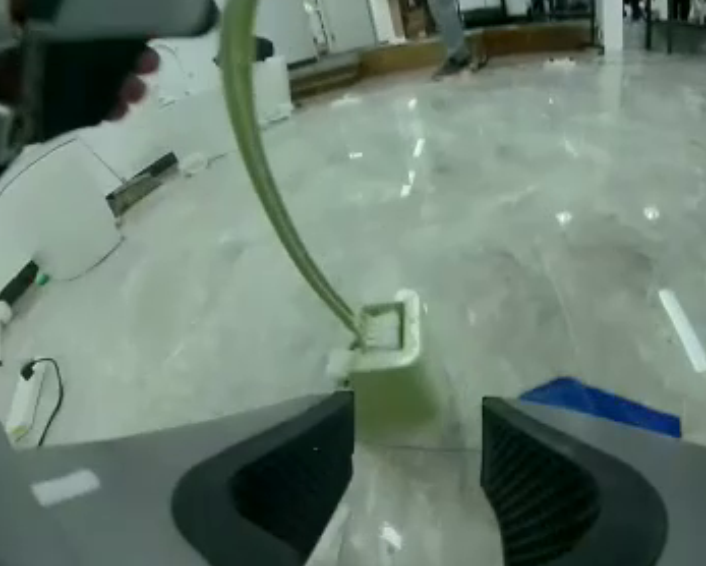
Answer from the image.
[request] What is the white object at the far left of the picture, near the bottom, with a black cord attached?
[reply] A power strip
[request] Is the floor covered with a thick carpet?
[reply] No, the floor is smooth and shiny.
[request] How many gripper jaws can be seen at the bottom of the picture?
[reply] There are two gripper jaws.
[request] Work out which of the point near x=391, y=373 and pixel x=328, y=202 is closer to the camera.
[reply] The point near x=391, y=373.
